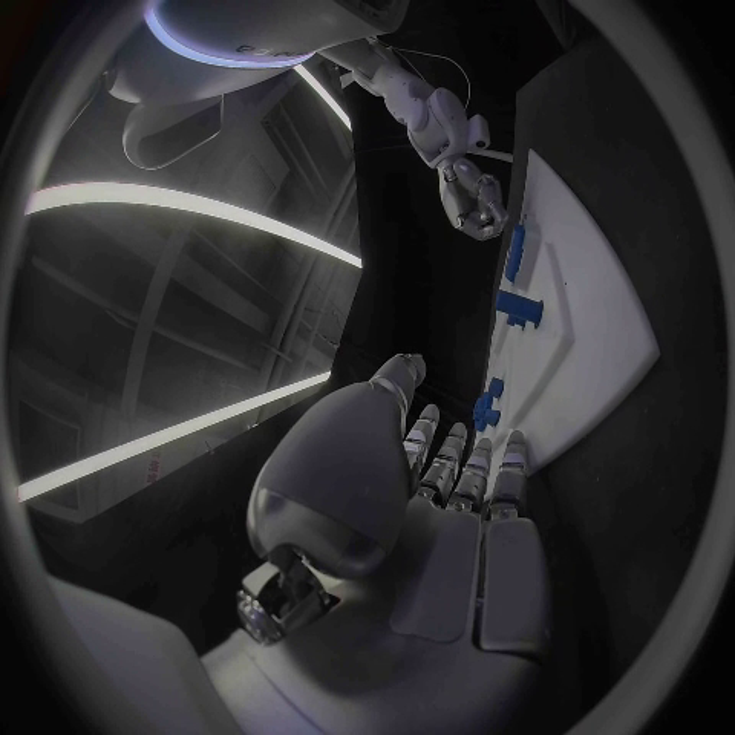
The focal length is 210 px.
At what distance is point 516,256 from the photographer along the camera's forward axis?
184mm

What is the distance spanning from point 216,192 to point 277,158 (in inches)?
33.09

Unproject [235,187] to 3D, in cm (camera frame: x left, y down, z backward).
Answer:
(137.7, -147.3, -153.7)

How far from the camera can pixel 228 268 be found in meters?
1.666

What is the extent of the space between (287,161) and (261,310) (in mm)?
1522

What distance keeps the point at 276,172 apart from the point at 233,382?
78.64 inches

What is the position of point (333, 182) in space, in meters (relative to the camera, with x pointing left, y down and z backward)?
(0.562, -2.249, -2.644)

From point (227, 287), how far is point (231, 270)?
0.142m

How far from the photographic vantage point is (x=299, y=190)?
2.185 m

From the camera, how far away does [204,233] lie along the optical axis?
4.500 feet

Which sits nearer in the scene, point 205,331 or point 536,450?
point 536,450

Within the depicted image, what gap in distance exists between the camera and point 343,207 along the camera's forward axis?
292.2 cm

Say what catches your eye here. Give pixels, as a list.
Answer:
- board (588, 291)

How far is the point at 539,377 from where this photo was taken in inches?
4.32

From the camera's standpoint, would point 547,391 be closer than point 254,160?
Yes

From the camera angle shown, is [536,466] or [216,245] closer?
[536,466]

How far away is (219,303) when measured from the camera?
5.474ft

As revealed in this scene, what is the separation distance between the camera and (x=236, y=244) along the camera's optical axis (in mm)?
1669
